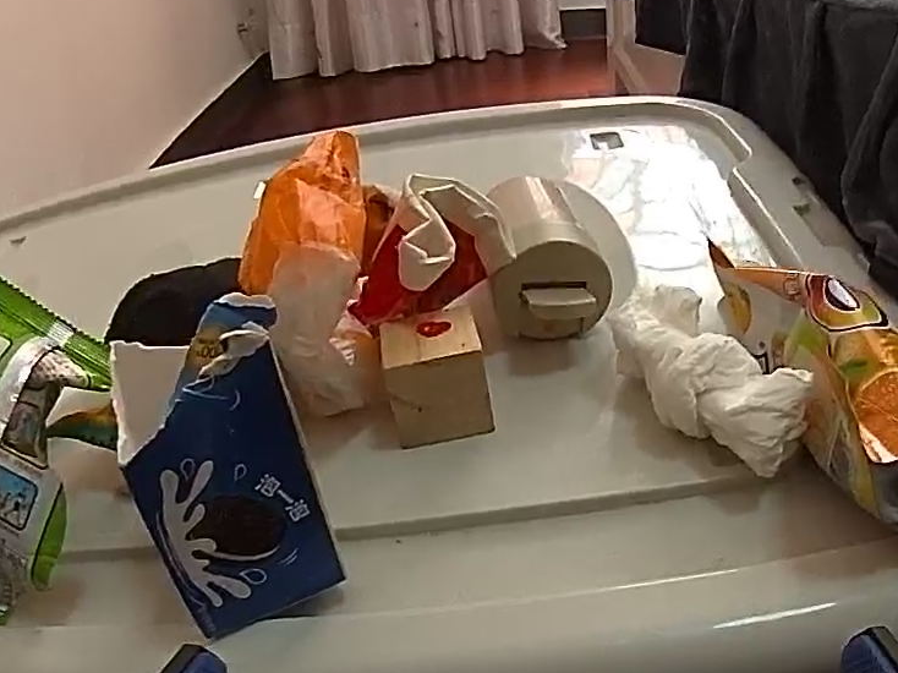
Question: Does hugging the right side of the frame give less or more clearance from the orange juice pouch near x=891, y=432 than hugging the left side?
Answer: less

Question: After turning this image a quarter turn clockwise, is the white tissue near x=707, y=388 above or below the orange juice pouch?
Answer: above

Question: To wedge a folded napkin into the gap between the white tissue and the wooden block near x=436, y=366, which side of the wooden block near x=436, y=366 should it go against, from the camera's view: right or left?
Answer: right

